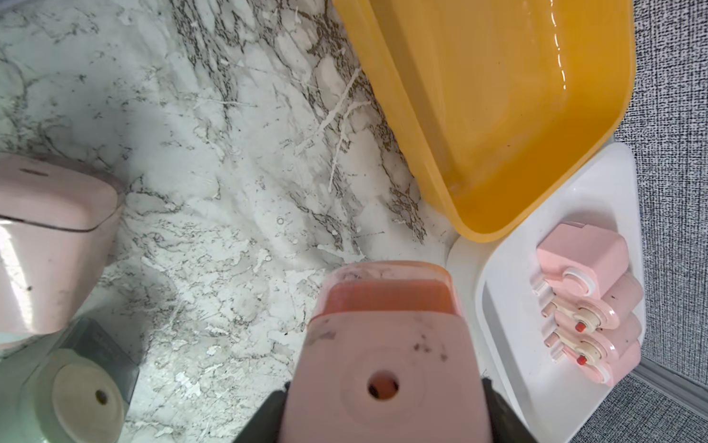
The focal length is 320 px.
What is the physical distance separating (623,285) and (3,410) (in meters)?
0.518

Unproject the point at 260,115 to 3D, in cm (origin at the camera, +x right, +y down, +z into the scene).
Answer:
(-6.7, -7.2, 24.0)

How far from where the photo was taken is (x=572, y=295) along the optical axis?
380 millimetres

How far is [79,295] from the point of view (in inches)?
6.75

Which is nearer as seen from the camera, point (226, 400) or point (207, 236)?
point (207, 236)

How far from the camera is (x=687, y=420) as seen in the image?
1.740 feet

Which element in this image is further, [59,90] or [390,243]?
[390,243]

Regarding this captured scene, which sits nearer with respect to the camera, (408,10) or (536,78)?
(408,10)

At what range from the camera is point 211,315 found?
0.261 m

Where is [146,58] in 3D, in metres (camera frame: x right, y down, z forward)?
(-0.127, -0.094, 0.210)

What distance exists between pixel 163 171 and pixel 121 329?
0.111m

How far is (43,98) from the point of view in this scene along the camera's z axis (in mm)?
198

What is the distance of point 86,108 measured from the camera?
205 millimetres

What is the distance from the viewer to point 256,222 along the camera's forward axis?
0.257 metres

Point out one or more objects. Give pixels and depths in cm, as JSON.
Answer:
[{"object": "pink sharpener", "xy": [381, 379], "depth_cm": 8.1}]

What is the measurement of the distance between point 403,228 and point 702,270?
1.671 feet

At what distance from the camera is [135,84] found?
0.211 m

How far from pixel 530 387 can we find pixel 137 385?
50.0cm
